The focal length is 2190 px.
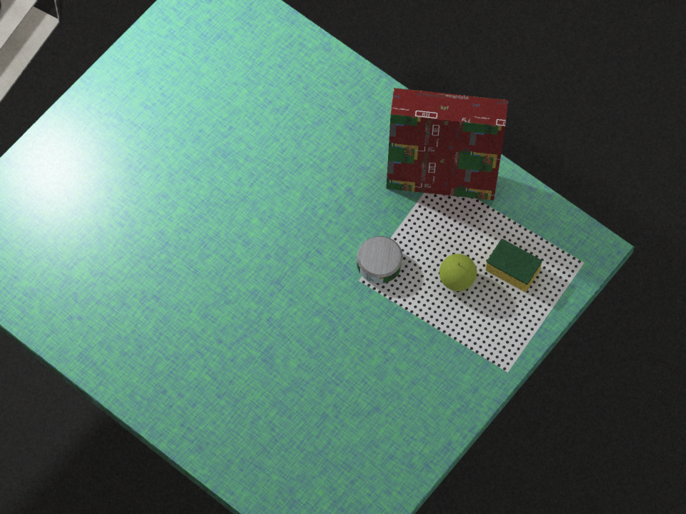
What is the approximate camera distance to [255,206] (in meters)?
4.127

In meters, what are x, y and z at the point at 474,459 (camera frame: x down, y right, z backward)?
(0.443, 0.287, -4.795)

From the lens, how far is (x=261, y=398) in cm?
396.1

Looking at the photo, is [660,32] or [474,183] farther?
[660,32]

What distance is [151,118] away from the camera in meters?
4.206

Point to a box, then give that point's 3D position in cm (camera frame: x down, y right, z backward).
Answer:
(445, 143), at (-20.4, 18.5, -395.9)

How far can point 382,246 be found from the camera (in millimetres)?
4055

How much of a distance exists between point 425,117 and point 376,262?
0.313 m

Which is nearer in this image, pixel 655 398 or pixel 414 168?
pixel 414 168

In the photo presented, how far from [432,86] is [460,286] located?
126.9 centimetres

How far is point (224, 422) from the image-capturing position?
3.941m

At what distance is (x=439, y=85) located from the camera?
5198mm

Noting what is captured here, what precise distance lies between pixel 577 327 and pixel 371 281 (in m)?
1.004

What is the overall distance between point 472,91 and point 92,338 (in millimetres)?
1509

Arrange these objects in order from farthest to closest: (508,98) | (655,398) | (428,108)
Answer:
1. (508,98)
2. (655,398)
3. (428,108)

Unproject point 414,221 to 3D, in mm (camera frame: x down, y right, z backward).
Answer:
(-66, 133, -4116)

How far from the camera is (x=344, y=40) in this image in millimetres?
5249

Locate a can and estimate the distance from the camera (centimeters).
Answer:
(379, 259), 404.3 centimeters

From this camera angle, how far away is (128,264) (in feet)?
13.363
